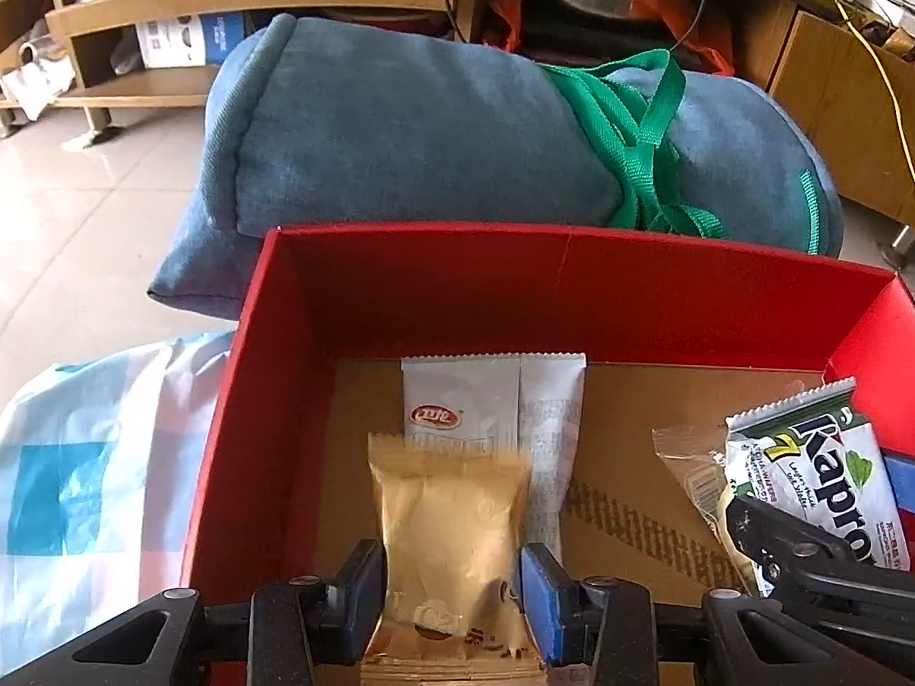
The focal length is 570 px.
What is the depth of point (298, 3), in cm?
54.6
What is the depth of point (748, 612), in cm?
8.5
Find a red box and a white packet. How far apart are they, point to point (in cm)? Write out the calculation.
Red box: pixel (354, 290), depth ≈ 21.7 cm
White packet: pixel (459, 404), depth ≈ 21.3 cm
Difference across the image ≈ 6.1 cm
Depth difference = 21.7 - 21.3 = 0.4 cm
Straight-line distance = sqrt(difference across the image^2 + depth difference^2) = sqrt(6.1^2 + 0.4^2) = 6.1 cm
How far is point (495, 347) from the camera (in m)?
0.242
